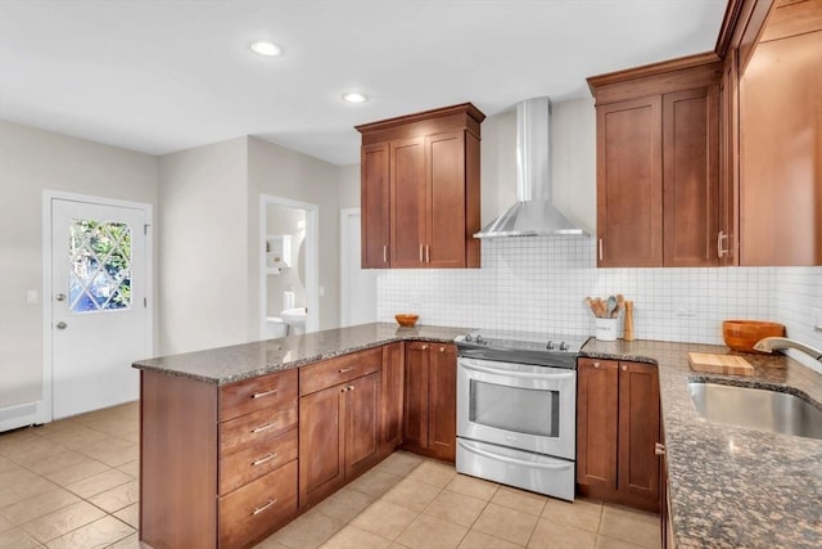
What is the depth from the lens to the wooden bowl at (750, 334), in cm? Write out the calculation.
Opposite edges: (722, 334), (786, 335)
Real size across the line of sight ≈ 37.1 cm
Size in the image = √((786 − 722)² + (335 − 334)²) = 64 px
Focal length ≈ 440 px
Distance = focal length × real size ÷ size in the image = 440 × 37.1 ÷ 64 = 255.1 cm
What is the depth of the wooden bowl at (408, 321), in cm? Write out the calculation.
Opposite edges: (394, 318), (419, 318)
Real size across the line of sight ≈ 21.4 cm
Size in the image = 419 − 394 = 25 px
Distance = focal length × real size ÷ size in the image = 440 × 21.4 ÷ 25 = 376.6 cm
